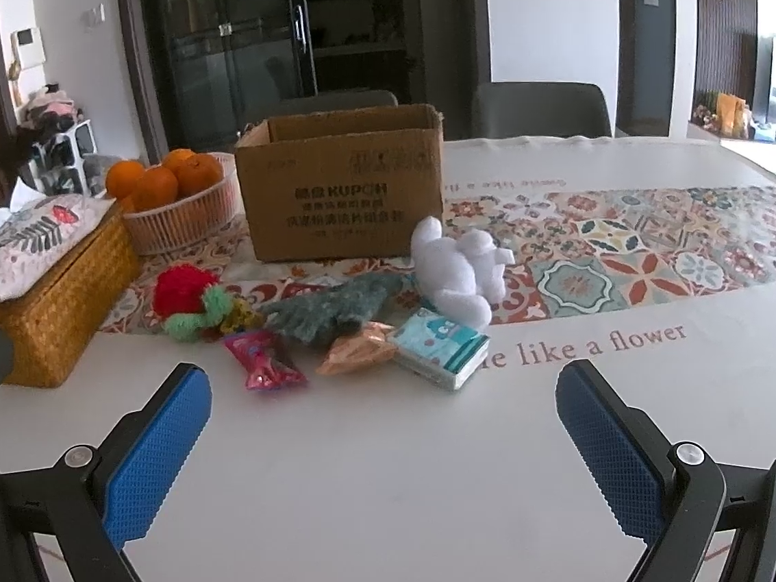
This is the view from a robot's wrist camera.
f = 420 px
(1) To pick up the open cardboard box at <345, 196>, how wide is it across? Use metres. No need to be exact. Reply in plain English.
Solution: The width across the open cardboard box at <345, 196> works out to 0.23 m.
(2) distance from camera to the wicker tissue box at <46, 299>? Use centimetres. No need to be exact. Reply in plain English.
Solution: From the lens, the wicker tissue box at <46, 299> is about 33 cm away.
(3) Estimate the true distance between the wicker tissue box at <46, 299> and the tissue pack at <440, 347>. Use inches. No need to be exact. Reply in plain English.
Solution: distance from the wicker tissue box at <46, 299> to the tissue pack at <440, 347> is roughly 16 in
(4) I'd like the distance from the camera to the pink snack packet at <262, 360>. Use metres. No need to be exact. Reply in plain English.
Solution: The pink snack packet at <262, 360> has a depth from the camera of 0.33 m.
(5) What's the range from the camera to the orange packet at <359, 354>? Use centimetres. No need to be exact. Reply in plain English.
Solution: From the viewpoint of this photo, the orange packet at <359, 354> is 33 cm away.
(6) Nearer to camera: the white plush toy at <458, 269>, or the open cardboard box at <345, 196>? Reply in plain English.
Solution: Between the open cardboard box at <345, 196> and the white plush toy at <458, 269>, the nearer to the camera turns out to be the white plush toy.
